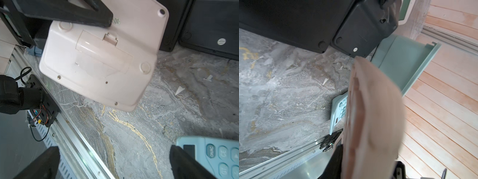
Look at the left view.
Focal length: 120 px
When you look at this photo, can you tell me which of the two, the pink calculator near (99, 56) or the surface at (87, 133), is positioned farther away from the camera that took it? The surface at (87, 133)
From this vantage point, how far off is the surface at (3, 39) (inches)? Roughly 19.3 in
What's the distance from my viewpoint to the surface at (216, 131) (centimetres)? Roughly 20.3 cm
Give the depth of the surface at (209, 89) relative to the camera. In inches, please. Roughly 8.2 in
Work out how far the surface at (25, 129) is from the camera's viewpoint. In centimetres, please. Roughly 44.3 cm
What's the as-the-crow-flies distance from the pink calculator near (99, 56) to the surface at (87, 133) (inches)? Roughly 9.8 in
